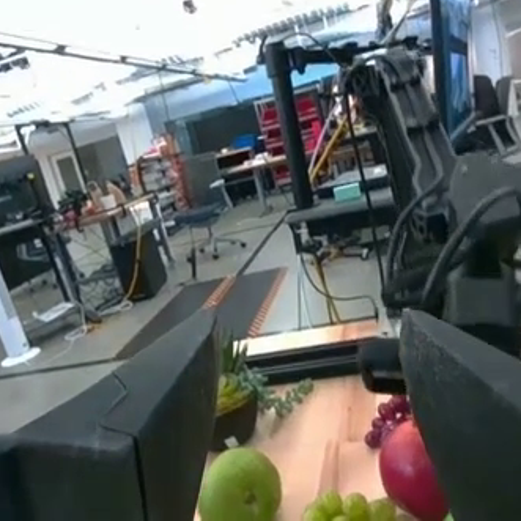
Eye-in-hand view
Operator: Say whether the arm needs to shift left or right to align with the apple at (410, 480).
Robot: right
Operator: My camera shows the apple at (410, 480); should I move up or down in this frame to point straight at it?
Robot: down
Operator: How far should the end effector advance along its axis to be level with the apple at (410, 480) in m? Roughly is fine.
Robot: 0.23
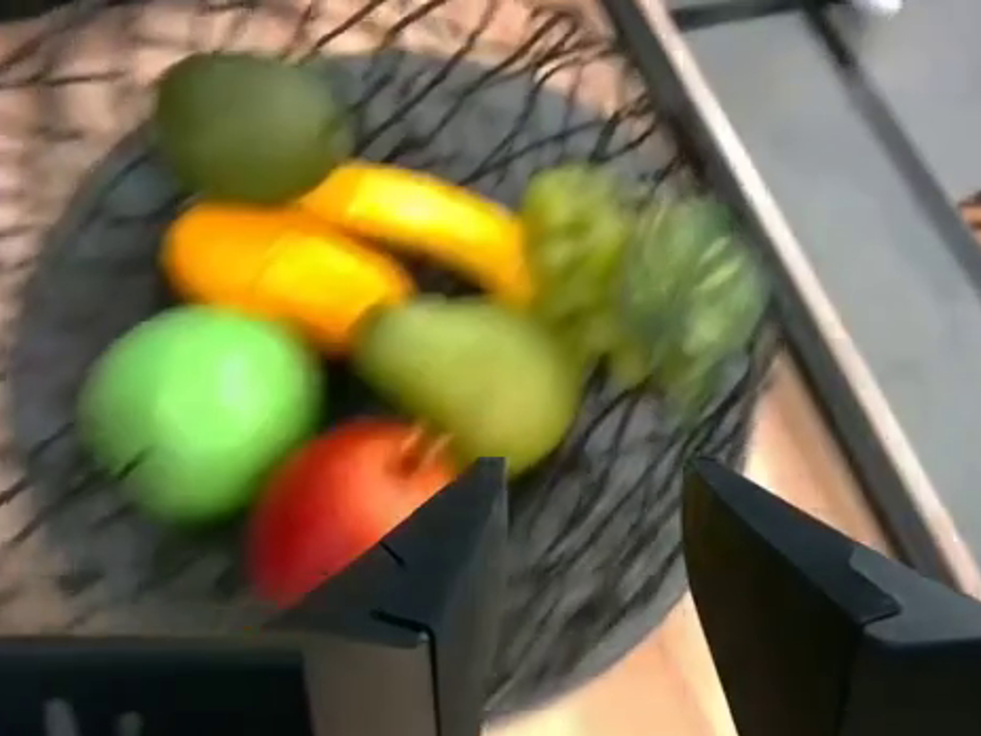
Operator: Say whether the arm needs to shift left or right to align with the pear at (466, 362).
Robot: left
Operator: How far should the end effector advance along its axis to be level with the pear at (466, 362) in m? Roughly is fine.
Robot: 0.14
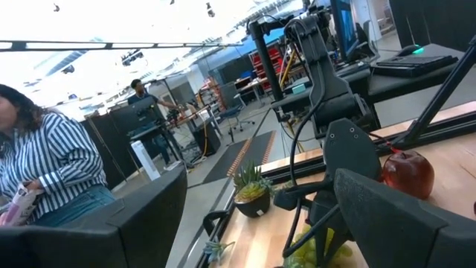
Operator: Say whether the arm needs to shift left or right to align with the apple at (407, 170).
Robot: right
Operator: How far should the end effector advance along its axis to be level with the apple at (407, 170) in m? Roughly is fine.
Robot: 0.29
